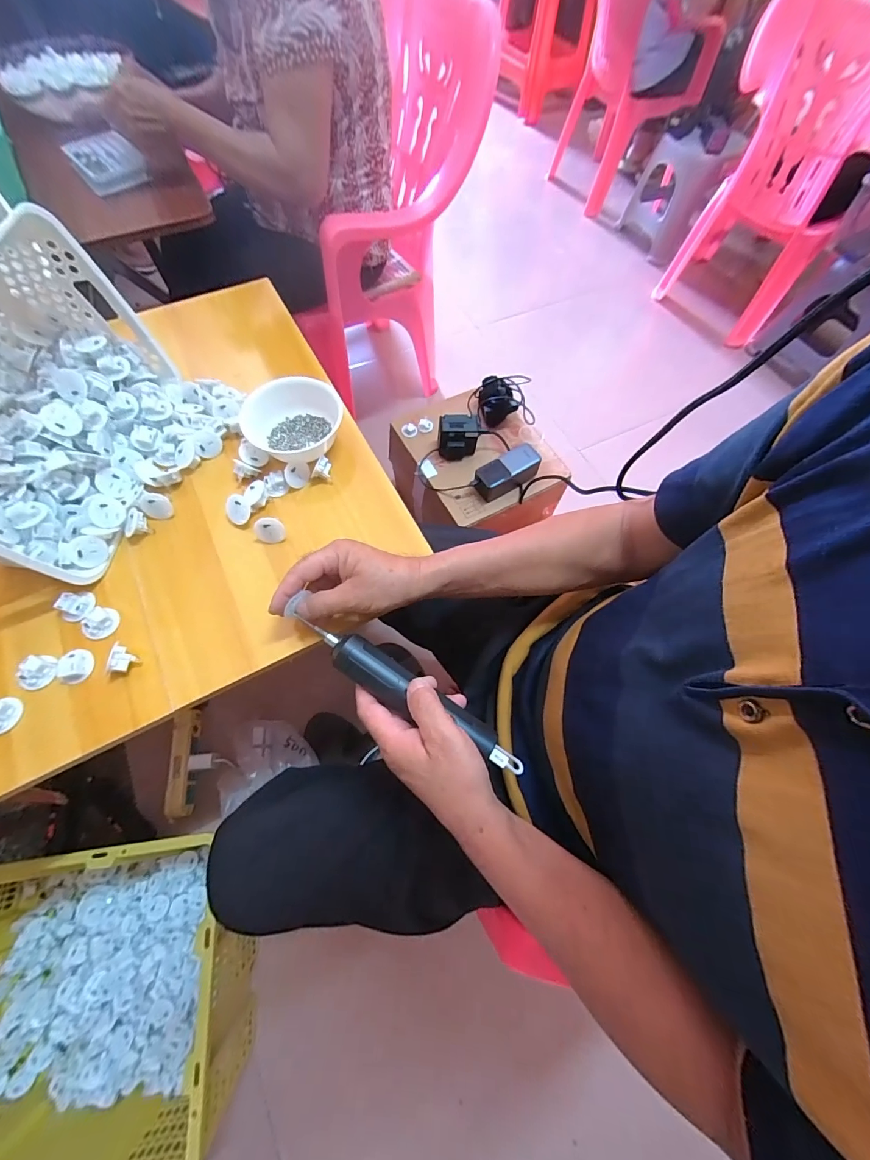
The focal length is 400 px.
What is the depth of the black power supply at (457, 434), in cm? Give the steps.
Edge pixels: (459, 413), (459, 460)
Actual span ≈ 9.6 cm
Span in the image = 460 − 413 = 47 px
Distance = focal length × actual span ÷ span in the image = 400 × 9.6 ÷ 47 = 81.7 cm
